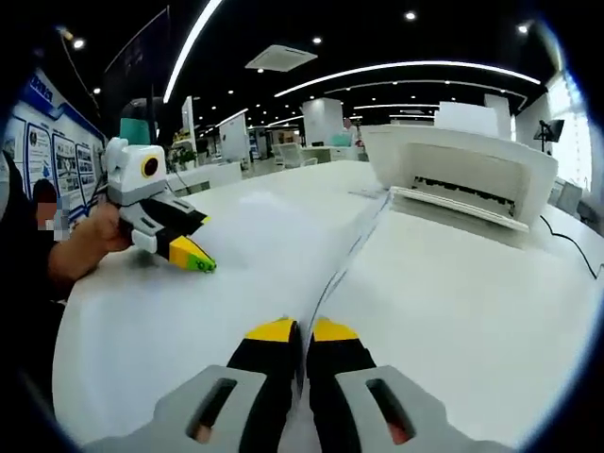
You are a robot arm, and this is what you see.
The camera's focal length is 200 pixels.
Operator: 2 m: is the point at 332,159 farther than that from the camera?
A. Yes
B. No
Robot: A
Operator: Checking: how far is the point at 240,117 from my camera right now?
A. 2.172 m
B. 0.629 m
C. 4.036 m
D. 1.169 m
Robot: A
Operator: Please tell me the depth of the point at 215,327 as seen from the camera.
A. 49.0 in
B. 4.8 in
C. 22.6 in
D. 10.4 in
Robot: B
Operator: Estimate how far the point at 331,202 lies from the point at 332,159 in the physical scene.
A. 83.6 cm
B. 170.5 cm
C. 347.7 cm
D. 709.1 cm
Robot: C
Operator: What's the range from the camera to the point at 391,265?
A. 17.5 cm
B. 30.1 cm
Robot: A
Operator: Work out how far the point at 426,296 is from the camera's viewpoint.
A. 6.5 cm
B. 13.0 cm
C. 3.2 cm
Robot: B
